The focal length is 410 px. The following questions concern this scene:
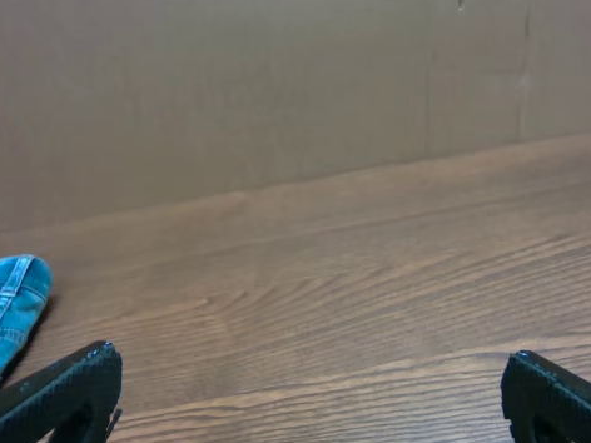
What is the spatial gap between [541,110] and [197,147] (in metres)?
0.52

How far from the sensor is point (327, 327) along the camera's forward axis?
13.39 inches

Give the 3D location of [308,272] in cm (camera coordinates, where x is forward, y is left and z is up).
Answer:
(41.2, -1.4, -5.1)

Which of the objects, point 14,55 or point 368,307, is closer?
point 368,307

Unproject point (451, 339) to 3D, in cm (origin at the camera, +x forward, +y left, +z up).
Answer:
(30.6, -12.0, -9.1)

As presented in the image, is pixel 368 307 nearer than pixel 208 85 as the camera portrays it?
Yes

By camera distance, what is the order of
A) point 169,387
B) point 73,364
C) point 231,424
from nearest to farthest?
point 73,364 → point 231,424 → point 169,387

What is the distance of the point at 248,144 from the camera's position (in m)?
0.60

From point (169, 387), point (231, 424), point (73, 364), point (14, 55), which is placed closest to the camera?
point (73, 364)

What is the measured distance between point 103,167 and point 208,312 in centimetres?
33.1

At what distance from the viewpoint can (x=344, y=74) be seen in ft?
1.85

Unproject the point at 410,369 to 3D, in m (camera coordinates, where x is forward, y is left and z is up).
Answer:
(0.289, -0.083, -0.107)

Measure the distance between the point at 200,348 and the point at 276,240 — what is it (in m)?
0.17

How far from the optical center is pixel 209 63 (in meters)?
0.55

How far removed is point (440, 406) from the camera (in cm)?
26.0

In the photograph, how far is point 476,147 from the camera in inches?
24.53

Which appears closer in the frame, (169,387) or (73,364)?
(73,364)

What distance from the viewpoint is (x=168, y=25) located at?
0.52 meters

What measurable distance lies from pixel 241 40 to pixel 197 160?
0.583 feet

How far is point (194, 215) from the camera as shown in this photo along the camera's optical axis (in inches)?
22.48

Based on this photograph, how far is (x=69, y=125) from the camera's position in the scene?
1.860 feet

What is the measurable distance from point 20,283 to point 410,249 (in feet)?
1.24

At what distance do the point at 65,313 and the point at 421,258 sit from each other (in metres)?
0.36
